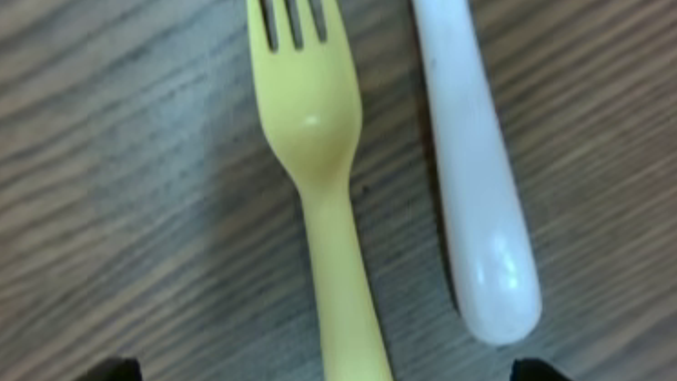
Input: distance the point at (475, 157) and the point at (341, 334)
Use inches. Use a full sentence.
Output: The point at (475, 157) and the point at (341, 334) sit about 2.4 in from each other.
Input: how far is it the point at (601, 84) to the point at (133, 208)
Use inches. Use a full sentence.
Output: The vector from the point at (601, 84) to the point at (133, 208) has a length of 5.1 in.
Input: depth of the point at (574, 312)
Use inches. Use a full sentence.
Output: Seen from the camera, the point at (574, 312) lies at a depth of 6.8 in.
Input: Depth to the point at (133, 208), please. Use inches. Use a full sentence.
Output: Along the camera's viewing axis, the point at (133, 208) is 6.2 in out.
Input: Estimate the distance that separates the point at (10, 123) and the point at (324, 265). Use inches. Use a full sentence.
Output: The point at (10, 123) and the point at (324, 265) are 3.6 in apart.
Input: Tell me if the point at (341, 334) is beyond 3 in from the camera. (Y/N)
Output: Y
